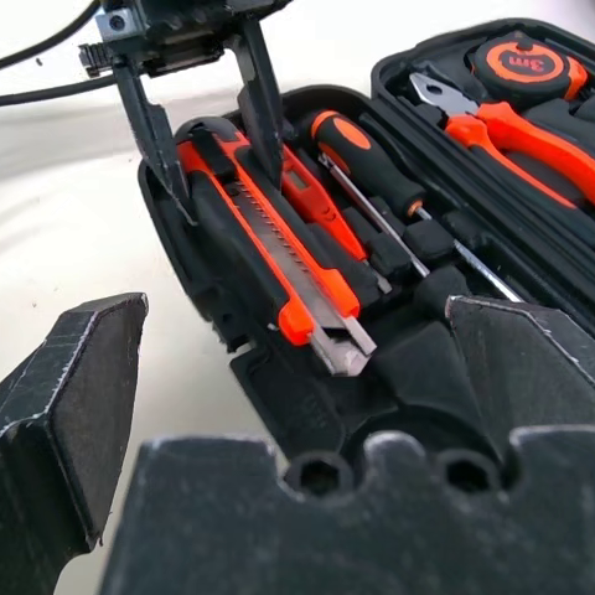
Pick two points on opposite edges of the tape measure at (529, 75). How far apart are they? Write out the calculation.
Actual size ≈ 6.3 cm
Edge pixels: (479, 50), (574, 98)
Apparent size = √((574 - 479)² + (98 - 50)²) = 106 px
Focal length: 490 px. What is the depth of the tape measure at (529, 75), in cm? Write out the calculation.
Distance from the camera = focal length × actual size / apparent size = 490 × 6.3 / 106 = 29.1 cm
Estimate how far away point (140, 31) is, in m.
0.195
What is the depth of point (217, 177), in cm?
22.5
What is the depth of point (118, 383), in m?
0.085
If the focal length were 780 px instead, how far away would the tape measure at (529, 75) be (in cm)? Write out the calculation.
Distance from the camera = focal length × actual size / apparent size = 780 × 6.3 / 106 = 46.4 cm
